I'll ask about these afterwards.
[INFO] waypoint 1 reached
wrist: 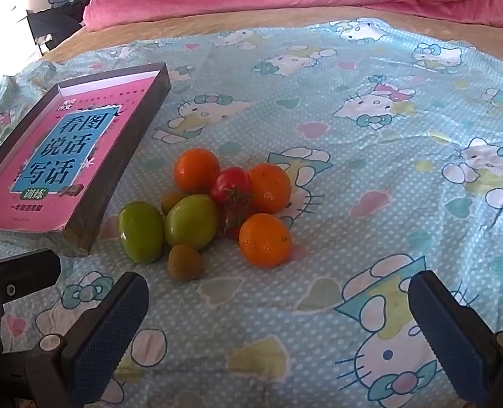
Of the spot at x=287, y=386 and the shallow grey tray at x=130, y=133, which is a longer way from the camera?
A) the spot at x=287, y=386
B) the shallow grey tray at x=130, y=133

B) the shallow grey tray at x=130, y=133

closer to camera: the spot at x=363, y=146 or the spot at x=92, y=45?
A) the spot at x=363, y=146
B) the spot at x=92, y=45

A) the spot at x=363, y=146

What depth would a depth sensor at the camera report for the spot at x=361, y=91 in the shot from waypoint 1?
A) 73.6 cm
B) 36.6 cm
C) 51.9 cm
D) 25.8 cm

B) 36.6 cm

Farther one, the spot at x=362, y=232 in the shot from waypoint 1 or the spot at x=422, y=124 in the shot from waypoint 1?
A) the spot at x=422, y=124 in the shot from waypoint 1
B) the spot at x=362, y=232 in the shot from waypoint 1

A) the spot at x=422, y=124 in the shot from waypoint 1

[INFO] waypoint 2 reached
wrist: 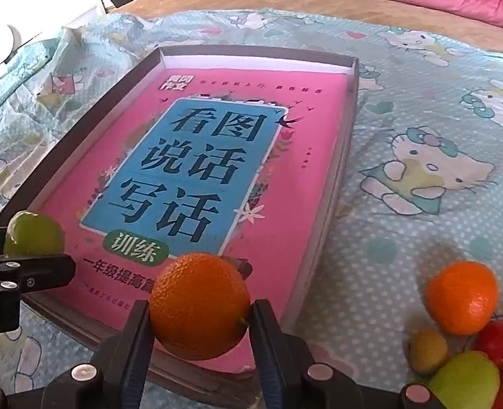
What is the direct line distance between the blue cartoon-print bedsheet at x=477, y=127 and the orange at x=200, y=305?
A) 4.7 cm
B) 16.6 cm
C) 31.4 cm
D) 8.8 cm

C) 31.4 cm

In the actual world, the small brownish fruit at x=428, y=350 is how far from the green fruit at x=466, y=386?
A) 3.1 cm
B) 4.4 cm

A) 3.1 cm

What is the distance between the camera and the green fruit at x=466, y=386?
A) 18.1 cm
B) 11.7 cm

B) 11.7 cm

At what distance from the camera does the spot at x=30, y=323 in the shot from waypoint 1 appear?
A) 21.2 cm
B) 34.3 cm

A) 21.2 cm

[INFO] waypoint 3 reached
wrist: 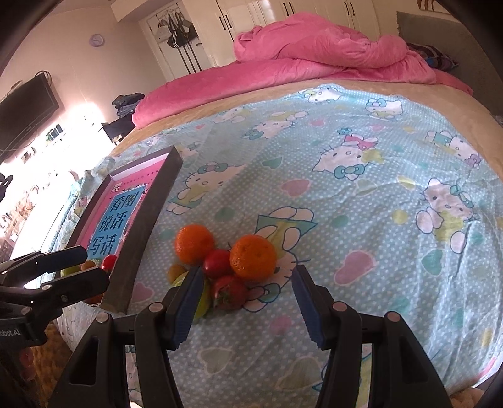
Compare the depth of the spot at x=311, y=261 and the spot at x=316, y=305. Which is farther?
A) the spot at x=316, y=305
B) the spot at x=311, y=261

B) the spot at x=311, y=261

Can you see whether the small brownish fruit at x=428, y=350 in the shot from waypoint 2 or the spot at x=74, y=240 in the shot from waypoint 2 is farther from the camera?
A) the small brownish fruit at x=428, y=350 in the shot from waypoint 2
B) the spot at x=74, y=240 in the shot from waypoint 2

B) the spot at x=74, y=240 in the shot from waypoint 2

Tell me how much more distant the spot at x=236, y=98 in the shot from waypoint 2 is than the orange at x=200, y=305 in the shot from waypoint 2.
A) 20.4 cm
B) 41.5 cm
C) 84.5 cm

A) 20.4 cm

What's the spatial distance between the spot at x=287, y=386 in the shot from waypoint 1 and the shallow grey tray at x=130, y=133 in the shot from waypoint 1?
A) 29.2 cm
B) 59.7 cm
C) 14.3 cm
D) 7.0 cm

A) 29.2 cm

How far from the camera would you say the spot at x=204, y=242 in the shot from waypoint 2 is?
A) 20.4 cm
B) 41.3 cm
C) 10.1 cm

A) 20.4 cm

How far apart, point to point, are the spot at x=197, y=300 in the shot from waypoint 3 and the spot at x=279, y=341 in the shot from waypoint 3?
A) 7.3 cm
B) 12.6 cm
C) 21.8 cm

A) 7.3 cm

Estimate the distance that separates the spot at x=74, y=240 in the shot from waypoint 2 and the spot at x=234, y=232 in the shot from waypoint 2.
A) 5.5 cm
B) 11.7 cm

B) 11.7 cm

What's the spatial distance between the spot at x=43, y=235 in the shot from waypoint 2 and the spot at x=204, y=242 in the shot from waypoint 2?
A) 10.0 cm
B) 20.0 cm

A) 10.0 cm

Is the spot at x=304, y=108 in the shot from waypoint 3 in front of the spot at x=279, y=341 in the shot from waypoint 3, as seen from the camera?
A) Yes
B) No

B) No

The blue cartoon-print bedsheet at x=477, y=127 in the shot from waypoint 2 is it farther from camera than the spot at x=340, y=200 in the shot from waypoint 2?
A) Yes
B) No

A) Yes

